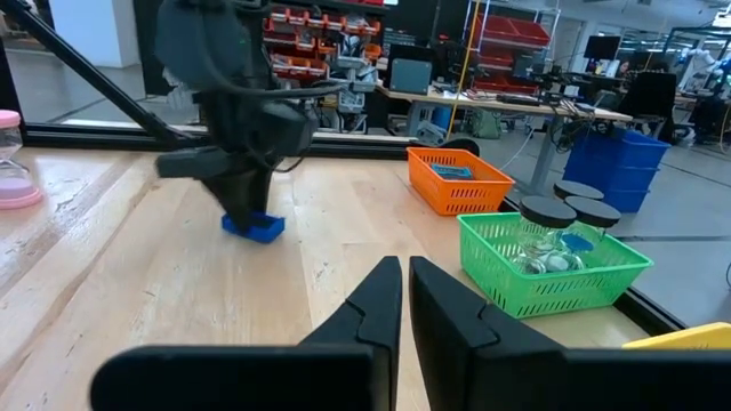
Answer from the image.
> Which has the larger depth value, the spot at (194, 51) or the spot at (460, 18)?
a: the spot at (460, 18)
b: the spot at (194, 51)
a: the spot at (460, 18)
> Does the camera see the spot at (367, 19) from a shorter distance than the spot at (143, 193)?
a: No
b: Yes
a: No
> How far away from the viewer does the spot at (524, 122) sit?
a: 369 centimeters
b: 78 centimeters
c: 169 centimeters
a: 369 centimeters
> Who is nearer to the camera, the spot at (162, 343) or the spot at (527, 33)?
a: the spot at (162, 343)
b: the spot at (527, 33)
a: the spot at (162, 343)
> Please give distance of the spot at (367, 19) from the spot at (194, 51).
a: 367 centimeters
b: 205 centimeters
b: 205 centimeters
